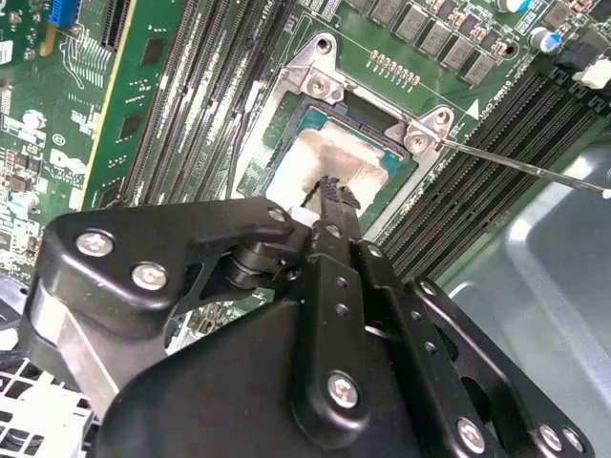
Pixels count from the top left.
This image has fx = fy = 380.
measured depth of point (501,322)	17 centimetres.
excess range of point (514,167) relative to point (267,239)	6 centimetres.
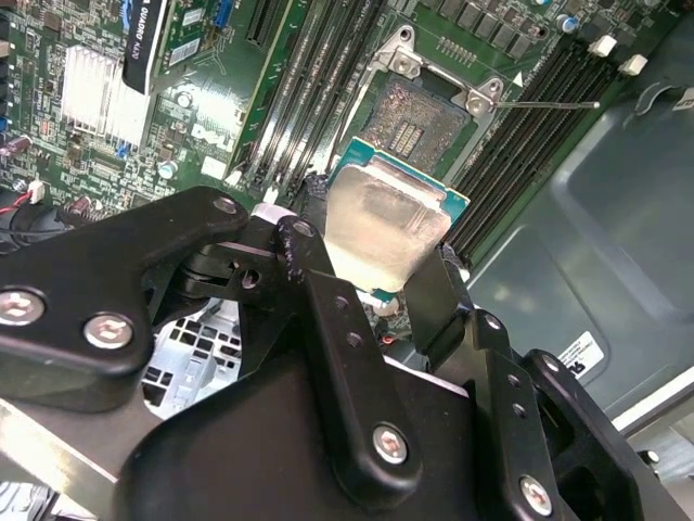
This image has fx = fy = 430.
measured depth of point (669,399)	15 centimetres.
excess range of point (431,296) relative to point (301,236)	3 centimetres.
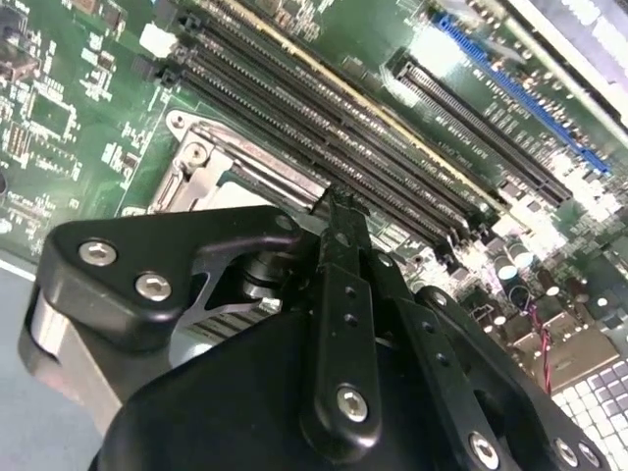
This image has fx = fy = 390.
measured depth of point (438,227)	18 centimetres.
